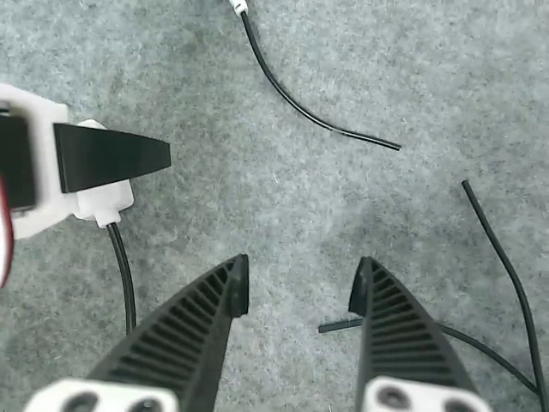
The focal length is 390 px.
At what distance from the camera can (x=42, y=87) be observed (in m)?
0.23

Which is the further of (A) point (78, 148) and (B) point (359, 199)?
(B) point (359, 199)

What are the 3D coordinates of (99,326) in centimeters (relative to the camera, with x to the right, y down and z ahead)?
(-10.1, 6.6, 21.3)

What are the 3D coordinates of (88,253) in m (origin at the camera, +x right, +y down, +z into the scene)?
(-0.109, 0.027, 0.218)

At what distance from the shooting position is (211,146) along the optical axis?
0.740 feet

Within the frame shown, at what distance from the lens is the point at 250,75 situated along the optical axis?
23.2 cm

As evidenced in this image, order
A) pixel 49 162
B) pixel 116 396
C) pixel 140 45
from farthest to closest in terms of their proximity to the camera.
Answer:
pixel 140 45 → pixel 49 162 → pixel 116 396

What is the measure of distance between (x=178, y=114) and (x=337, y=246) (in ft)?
0.40

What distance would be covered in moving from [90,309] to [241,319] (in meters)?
0.08

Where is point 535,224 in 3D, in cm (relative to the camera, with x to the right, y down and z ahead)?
(14.1, 1.0, 21.8)

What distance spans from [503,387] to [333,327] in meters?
0.10

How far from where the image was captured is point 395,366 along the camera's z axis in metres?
0.09

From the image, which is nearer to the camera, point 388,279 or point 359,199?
point 388,279

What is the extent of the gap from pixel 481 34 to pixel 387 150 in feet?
0.31

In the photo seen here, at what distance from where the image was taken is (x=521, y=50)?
0.23 metres

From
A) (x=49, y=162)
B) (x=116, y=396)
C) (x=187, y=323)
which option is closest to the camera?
(x=116, y=396)

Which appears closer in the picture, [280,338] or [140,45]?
[280,338]

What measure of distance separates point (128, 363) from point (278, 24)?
21.2 cm

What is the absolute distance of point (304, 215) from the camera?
21.9cm

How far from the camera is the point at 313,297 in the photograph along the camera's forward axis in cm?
21.3

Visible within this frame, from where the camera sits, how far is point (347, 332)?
21.1cm

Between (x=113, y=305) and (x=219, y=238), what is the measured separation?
68 millimetres

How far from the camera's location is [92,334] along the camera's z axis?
0.21m
